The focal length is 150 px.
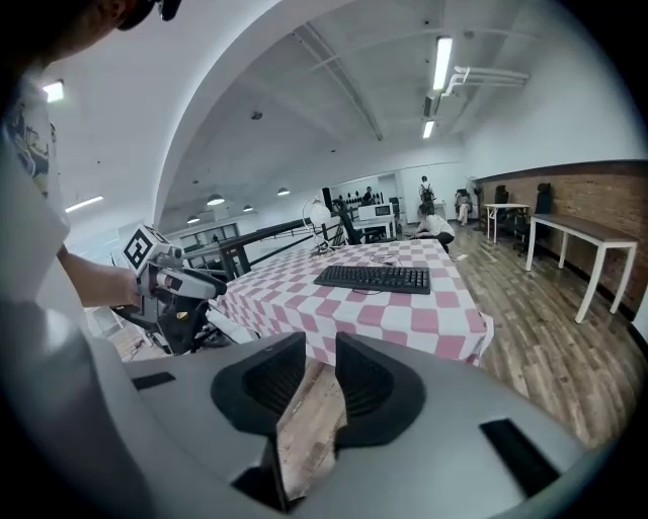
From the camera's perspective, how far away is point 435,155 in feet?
13.895

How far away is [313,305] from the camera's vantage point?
51.1cm

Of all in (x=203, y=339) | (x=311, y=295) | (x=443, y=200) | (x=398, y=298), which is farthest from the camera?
(x=443, y=200)

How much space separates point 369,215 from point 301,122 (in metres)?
3.165

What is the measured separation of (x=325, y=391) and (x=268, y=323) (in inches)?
25.92

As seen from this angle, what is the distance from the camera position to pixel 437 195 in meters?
4.730

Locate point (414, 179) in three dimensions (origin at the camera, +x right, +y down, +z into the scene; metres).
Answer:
(3.605, -2.992, 5.009)

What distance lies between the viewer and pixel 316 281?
0.664 meters

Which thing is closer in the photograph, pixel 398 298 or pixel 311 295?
pixel 398 298

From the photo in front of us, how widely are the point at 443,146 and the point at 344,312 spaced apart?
6998 millimetres

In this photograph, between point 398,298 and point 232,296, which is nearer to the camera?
point 398,298

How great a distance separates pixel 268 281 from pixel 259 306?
195 mm

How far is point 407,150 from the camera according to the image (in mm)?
4691

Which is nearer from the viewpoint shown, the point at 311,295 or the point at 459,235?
the point at 311,295

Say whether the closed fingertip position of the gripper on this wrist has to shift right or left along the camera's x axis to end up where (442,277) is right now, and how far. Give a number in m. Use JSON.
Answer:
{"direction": "right", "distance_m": 0.451}

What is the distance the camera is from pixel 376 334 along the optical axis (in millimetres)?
381

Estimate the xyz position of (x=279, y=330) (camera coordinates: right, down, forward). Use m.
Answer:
(-0.189, 0.338, 0.657)

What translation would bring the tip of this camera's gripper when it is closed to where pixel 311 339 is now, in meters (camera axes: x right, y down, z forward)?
(-0.030, 0.259, 0.440)

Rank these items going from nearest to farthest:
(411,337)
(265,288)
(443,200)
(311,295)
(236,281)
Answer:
(411,337), (311,295), (265,288), (236,281), (443,200)

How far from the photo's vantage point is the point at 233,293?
0.789 metres

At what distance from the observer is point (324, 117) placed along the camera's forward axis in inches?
126.51

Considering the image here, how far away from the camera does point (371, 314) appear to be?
15.78 inches

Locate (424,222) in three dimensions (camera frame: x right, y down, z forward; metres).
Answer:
(1.833, -0.621, 2.377)

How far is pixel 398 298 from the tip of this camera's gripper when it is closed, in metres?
0.420

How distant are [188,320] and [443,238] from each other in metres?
3.554

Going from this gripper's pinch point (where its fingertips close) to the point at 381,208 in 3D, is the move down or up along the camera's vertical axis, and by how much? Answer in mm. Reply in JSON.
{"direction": "up", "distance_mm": 935}

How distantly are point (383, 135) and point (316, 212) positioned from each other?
6.120m
